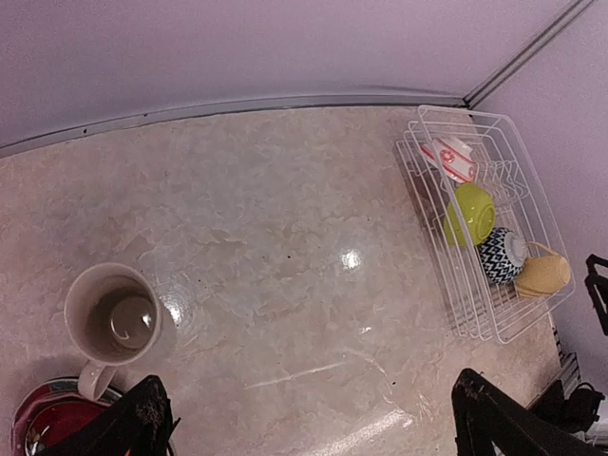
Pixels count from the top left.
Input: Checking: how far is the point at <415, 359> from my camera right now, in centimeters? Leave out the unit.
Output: 48.4
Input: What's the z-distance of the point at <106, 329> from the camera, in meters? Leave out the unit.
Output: 0.343
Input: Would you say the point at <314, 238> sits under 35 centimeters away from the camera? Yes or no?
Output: no
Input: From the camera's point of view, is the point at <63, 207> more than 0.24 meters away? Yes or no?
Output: yes
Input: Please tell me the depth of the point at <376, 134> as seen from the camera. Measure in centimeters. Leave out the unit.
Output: 61.1
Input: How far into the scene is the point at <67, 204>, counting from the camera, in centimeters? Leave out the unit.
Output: 38.8
